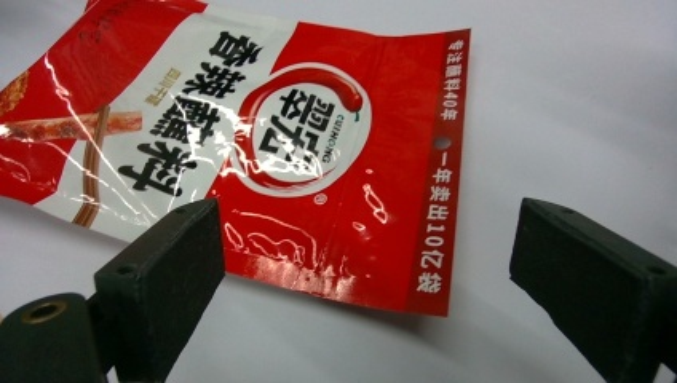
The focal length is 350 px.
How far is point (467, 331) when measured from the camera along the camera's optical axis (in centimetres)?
12.0

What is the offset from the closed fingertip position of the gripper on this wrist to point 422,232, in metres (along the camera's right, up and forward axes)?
(0.023, -0.009, 0.018)

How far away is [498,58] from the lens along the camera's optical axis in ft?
0.634

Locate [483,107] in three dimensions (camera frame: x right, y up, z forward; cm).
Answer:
(7.3, 4.2, 17.4)

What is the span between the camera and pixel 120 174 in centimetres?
14.5

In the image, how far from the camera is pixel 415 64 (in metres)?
0.185

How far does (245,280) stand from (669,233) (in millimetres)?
169

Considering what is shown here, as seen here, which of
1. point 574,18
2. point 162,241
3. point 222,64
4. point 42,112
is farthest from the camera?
point 574,18

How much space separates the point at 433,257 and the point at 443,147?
0.054 meters

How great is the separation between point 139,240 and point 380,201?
3.64 inches

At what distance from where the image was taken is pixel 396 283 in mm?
120

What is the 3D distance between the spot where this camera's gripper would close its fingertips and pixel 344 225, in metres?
0.027

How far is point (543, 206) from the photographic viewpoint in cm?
8.3

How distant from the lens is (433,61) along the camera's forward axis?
18.4 centimetres

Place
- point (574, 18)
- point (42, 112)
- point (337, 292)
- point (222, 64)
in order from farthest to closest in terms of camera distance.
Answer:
point (574, 18), point (222, 64), point (42, 112), point (337, 292)

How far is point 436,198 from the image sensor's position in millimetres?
139

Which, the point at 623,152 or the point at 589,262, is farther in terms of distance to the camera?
the point at 623,152

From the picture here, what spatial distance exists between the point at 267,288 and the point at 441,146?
3.74 inches

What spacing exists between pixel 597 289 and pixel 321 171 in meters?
0.107

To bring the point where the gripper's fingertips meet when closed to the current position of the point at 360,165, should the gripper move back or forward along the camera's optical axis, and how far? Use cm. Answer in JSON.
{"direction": "forward", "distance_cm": 4.1}

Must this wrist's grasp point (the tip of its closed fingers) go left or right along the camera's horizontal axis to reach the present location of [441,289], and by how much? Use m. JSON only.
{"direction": "right", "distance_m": 0.025}

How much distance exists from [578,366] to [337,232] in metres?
0.093

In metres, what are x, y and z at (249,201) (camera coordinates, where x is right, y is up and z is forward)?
(-0.037, -0.005, 0.146)

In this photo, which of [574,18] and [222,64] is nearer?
[222,64]

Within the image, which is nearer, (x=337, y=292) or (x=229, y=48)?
(x=337, y=292)

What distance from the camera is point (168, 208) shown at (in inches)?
5.65

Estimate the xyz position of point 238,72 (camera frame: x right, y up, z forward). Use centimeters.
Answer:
(-5.3, 6.4, 18.6)
